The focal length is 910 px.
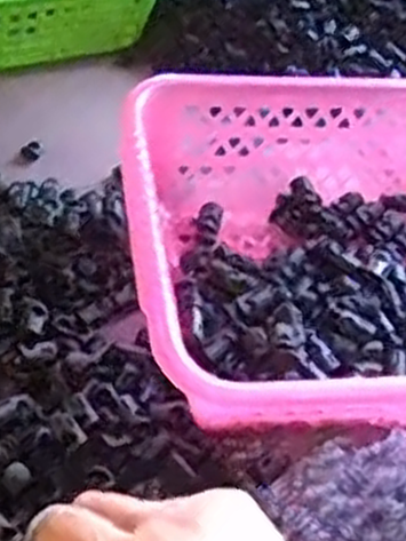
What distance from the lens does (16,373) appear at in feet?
1.466

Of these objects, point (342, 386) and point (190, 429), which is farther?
point (190, 429)

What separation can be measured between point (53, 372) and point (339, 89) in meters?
0.237

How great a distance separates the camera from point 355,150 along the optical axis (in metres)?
0.569

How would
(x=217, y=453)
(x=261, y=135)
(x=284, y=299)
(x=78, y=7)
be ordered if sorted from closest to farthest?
(x=217, y=453) < (x=284, y=299) < (x=261, y=135) < (x=78, y=7)

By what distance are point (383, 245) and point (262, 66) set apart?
0.188 metres

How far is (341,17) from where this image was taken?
69.4 centimetres

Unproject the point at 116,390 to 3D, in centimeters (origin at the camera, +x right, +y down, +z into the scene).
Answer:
(-4.2, 5.8, 44.7)

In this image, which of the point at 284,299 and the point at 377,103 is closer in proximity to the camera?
the point at 284,299

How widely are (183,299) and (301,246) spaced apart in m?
0.083

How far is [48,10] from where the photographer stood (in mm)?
614

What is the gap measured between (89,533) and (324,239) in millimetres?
266

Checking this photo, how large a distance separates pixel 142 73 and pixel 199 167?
6.44 inches

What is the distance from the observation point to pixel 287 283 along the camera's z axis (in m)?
0.510

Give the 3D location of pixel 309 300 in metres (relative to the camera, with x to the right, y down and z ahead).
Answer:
(0.057, 0.015, 0.500)

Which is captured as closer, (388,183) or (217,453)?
(217,453)

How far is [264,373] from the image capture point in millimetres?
456

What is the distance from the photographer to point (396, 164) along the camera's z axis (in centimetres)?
58.3

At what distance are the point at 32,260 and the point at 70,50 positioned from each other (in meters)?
0.227

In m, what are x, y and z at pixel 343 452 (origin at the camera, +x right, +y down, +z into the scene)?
(0.067, 0.086, 0.452)

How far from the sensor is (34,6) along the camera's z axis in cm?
60.6

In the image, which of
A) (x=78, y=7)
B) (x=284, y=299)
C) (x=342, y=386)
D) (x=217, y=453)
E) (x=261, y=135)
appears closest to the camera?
(x=342, y=386)

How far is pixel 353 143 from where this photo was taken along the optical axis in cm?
56.5
